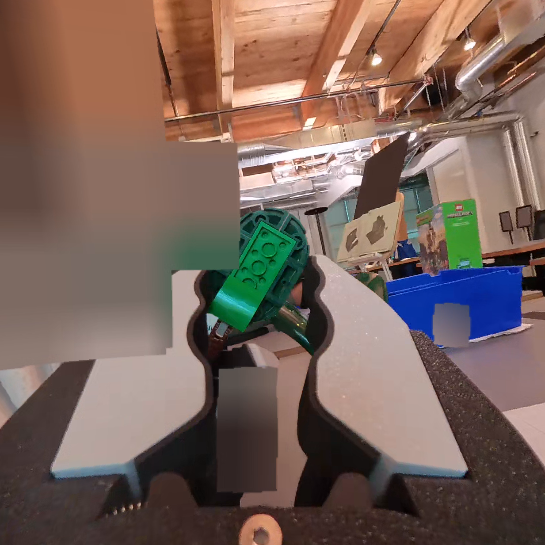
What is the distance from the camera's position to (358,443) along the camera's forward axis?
6.4 cm

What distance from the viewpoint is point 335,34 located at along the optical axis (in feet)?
12.735

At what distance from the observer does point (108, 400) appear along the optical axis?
0.232 ft

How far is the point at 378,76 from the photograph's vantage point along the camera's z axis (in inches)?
205.54

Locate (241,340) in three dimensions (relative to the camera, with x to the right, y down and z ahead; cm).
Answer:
(-9.0, 19.9, 98.6)

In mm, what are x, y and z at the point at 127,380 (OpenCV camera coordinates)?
(-32, 24, 76)

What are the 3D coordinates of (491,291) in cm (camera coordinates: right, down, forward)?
(35.7, 3.7, 59.3)

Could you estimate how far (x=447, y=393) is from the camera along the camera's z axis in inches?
2.96

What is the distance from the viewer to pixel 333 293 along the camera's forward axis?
107mm

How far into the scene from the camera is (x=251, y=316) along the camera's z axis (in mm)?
125

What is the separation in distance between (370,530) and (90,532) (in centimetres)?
3.9

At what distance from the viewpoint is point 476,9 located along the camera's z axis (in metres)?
3.715

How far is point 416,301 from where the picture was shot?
22.16 inches
